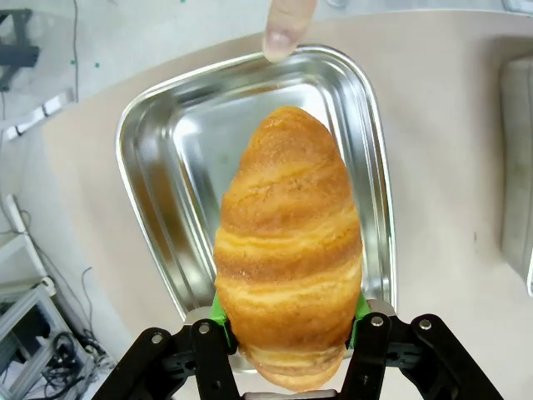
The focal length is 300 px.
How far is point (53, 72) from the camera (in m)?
0.99
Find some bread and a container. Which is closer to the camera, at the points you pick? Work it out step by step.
Bread: pixel (287, 251), depth ≈ 9.7 cm
Container: pixel (159, 159), depth ≈ 17.2 cm
Comparison: 9.7 < 17.2
Closer: bread
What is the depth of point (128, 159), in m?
0.14
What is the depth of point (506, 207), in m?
0.18
